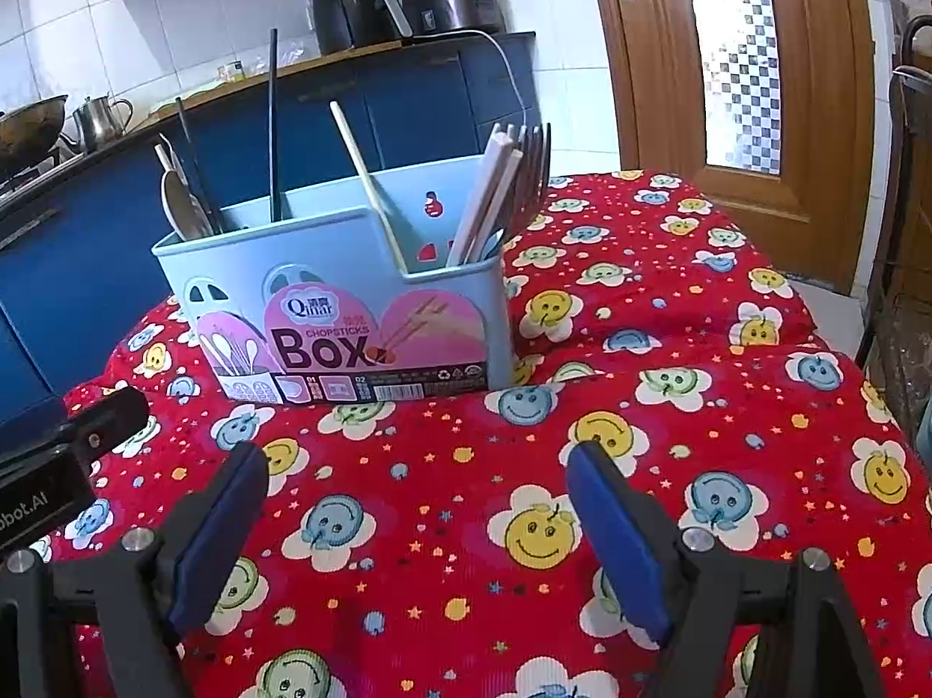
Is the light blue utensil box located at <311, 286> too wide to fit between the fingers when they open to 3.5 in? Return a boolean. True
answer left or right: which way must the light blue utensil box located at <311, 286> move to be horizontally centred in the image? Right
With respect to the pale blue holder located at <329, 239>, what is the relative position of the light blue utensil box located at <311, 286> along the camera's left/right, up/down and forward/back axes? 0.4 in left, 0.8 in down, 0.6 in forward
